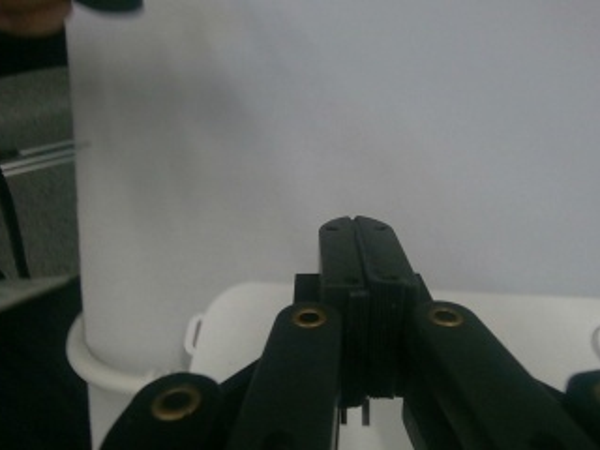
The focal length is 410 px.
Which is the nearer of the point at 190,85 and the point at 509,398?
the point at 509,398

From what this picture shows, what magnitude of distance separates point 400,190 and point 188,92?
5.52 inches

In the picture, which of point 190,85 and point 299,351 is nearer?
point 299,351

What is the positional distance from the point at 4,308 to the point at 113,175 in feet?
0.350

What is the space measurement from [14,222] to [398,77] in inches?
17.52

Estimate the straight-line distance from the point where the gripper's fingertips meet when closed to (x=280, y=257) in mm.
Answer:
72

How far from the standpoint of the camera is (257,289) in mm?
138

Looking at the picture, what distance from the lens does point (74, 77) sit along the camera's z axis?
0.257 meters

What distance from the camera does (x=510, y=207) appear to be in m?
0.194

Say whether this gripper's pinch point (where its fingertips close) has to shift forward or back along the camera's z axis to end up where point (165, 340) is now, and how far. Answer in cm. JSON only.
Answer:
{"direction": "forward", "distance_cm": 4.9}

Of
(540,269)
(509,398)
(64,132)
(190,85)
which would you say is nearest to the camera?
(509,398)

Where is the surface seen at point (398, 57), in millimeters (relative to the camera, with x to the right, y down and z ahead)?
(65, -110, 264)

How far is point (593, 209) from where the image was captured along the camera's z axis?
0.192 m

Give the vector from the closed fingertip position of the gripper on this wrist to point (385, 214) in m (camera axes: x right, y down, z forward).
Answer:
(0.029, -0.011, 0.081)

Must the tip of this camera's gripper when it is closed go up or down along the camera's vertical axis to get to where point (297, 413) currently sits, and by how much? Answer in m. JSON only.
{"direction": "down", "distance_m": 0.016}

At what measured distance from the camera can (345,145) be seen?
0.721ft

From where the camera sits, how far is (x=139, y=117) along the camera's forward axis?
235mm

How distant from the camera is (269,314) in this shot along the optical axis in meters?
0.133

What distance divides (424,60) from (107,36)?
0.216 m

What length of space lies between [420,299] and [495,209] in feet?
0.458

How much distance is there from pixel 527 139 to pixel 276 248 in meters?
0.151

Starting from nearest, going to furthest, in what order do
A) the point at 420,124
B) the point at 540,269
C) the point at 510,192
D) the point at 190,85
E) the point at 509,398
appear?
1. the point at 509,398
2. the point at 540,269
3. the point at 510,192
4. the point at 420,124
5. the point at 190,85

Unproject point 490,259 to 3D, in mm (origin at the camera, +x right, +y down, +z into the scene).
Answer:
(84, 15, 178)

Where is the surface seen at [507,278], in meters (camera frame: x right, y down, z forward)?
(0.089, 0.023, 0.173)

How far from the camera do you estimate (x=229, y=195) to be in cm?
20.2

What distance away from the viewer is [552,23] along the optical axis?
28.6cm

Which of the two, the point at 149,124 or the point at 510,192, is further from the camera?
the point at 149,124
